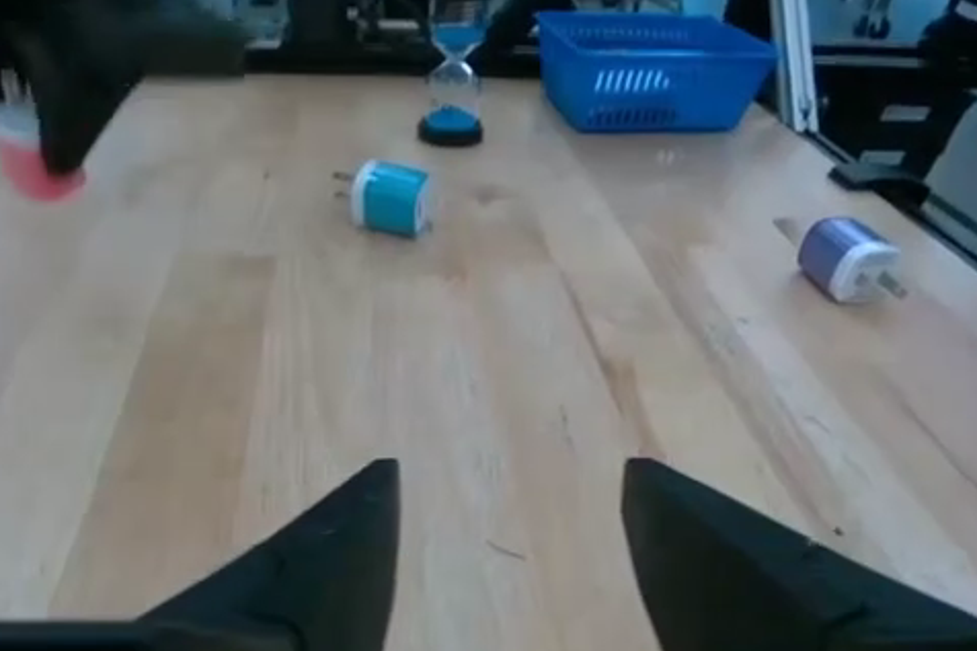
A sideways reach starts at the blue charger @ (x=391, y=198) and ends at the purple charger @ (x=846, y=255). Which image direction is that, right or left?

right

Seen from the camera, which direction should I sweep my arm to get from the purple charger @ (x=846, y=255) over to the blue charger @ (x=391, y=198): right or left?

left

For someone looking through this camera's viewfinder, is the blue basket @ (x=653, y=70) on their left or right?

right

If only the right half of the picture were kept, would the blue basket @ (x=653, y=70) be cropped out?

no

